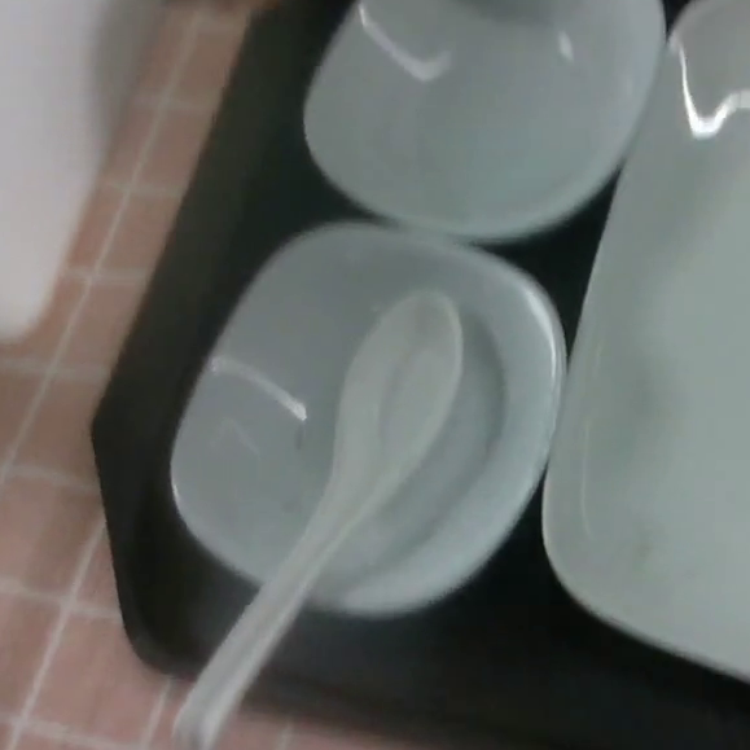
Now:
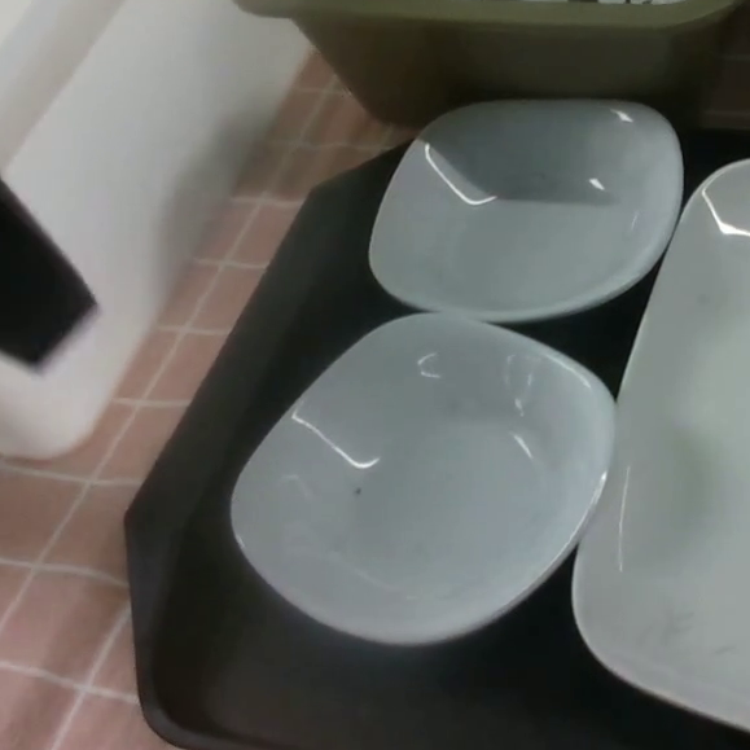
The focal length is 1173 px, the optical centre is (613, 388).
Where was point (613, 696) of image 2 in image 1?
[592, 626]
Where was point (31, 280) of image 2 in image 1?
moved
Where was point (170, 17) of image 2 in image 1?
out of view
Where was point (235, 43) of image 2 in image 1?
out of view
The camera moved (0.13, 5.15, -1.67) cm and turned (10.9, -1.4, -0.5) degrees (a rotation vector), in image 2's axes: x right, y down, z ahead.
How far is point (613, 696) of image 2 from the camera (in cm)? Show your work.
In image 1: (592, 626)
Lens distortion: small
With the camera's turn undone = (592, 626) rotated by (-10.9, 1.4, 0.5) degrees = (617, 871)
Disparity in y = 871 - 696 = 175 px
Pixels from centre = 871 - 388 = 483 px
Depth = (focal length · move down - pixels from centre · move ahead) / disparity = (1173 · 5.15 - 483 · (-1.67)) / 175 = (6040.95 - (-806.61)) / 175 = 6847.56 / 175 = 39.1 cm
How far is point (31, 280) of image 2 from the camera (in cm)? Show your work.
In image 1: it moved, so can't triangulate
Estimated depth ≈ 27.4 cm
